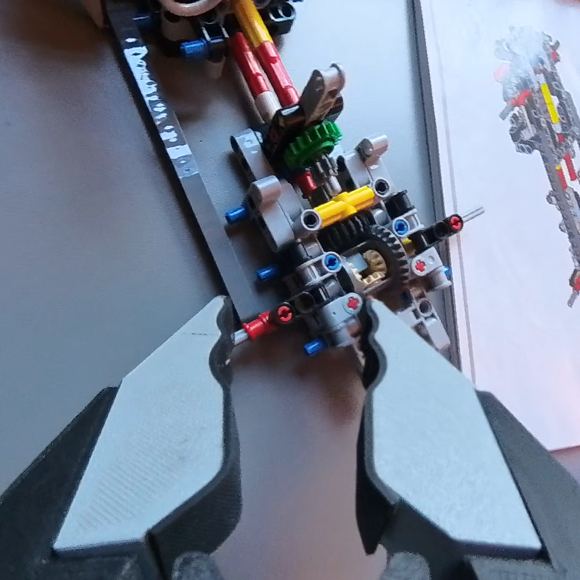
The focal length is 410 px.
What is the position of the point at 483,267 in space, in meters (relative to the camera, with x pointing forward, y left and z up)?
(0.197, -0.093, 0.009)

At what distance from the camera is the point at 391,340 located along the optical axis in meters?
0.109

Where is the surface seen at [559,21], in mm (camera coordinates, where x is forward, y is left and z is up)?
(252, -153, 148)

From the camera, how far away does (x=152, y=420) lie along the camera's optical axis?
0.270 feet

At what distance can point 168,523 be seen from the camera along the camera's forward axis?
61 millimetres

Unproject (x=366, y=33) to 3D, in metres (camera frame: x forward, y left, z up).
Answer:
(0.206, -0.036, 0.115)

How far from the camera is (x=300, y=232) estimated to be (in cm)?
14.8

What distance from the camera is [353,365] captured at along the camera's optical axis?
162 mm

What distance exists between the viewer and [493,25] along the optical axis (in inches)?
9.13

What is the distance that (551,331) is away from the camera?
20.3cm

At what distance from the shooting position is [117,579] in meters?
0.053

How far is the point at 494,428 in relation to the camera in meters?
0.079
